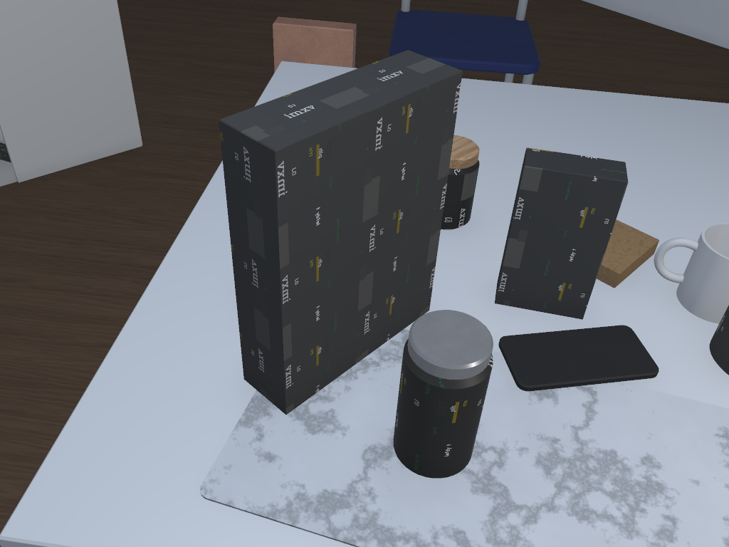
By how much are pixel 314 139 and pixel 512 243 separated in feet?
0.993

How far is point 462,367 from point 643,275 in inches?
16.37

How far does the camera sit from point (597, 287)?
2.581ft

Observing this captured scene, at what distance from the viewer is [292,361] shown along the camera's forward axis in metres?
0.586

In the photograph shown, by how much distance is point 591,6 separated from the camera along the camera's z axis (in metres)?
3.895

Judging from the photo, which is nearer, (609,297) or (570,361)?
(570,361)

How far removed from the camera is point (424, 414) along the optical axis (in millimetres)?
523

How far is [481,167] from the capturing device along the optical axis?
0.990 m

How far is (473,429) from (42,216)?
1.867 m

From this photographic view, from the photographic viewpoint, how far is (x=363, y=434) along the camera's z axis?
60.7 centimetres

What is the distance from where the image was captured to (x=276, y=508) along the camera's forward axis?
546 mm

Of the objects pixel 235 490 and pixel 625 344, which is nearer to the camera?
pixel 235 490

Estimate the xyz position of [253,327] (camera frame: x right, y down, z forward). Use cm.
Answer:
(-9.6, 4.6, 58.8)

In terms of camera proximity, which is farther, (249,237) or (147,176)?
(147,176)

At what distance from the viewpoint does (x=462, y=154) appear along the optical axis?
0.804 meters

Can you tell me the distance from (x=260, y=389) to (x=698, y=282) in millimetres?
480

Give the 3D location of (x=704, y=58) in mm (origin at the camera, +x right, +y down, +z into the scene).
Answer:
(1654, -1045, 3325)
